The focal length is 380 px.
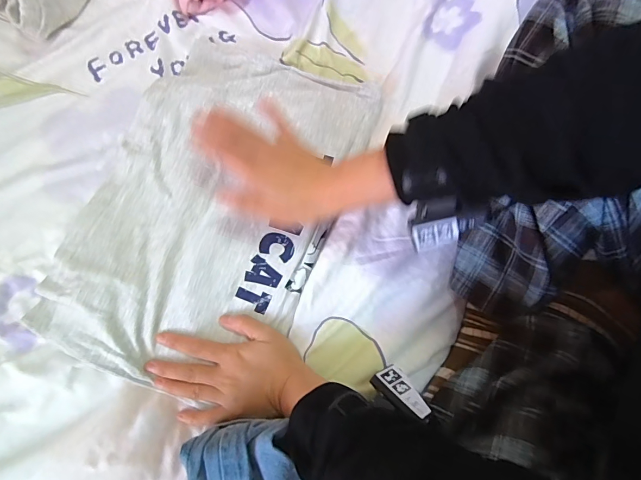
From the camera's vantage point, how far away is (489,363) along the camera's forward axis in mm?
366

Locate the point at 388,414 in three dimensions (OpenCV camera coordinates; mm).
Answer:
(53, 137, 299)

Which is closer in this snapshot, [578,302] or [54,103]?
[578,302]

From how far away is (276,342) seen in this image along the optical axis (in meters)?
0.403

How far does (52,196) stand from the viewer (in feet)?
1.404

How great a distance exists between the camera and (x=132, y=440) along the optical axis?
0.379m

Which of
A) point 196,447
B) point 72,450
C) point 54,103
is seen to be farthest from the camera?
point 54,103

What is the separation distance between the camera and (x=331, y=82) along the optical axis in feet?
1.493

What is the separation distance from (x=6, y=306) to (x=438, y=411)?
45.5 centimetres

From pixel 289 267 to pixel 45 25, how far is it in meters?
0.404

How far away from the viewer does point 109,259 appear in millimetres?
396

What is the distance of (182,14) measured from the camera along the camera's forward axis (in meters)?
0.476

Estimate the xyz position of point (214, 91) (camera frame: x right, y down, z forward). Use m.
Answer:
(-0.123, -0.172, 0.439)

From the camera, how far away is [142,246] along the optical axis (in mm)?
409

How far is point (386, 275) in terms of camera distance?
41.7 cm

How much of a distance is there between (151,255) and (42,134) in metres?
0.203

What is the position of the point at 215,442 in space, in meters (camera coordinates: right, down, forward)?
(-0.092, 0.178, 0.334)

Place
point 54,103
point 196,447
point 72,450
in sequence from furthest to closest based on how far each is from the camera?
point 54,103 > point 72,450 > point 196,447

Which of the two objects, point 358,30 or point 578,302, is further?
point 358,30

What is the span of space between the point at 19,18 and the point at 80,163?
17.3cm

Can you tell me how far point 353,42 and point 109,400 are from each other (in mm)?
494

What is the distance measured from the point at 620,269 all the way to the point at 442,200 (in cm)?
20.6

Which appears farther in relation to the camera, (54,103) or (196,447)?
(54,103)
